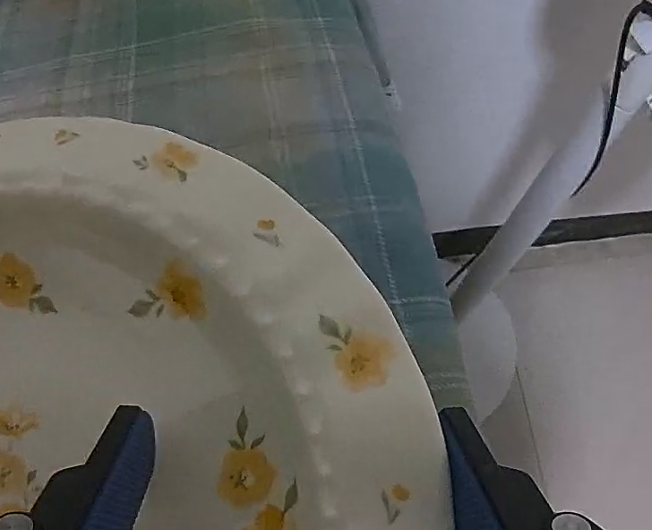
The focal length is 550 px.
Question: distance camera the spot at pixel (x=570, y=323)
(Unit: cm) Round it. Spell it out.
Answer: ninety-three centimetres

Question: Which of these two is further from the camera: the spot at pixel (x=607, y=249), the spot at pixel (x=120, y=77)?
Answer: the spot at pixel (x=607, y=249)

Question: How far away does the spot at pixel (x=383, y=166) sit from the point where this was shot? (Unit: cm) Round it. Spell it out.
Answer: seventeen centimetres

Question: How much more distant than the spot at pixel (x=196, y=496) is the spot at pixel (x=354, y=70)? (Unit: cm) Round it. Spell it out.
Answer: eight centimetres

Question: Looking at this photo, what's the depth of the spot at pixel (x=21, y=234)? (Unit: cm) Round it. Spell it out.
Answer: thirteen centimetres

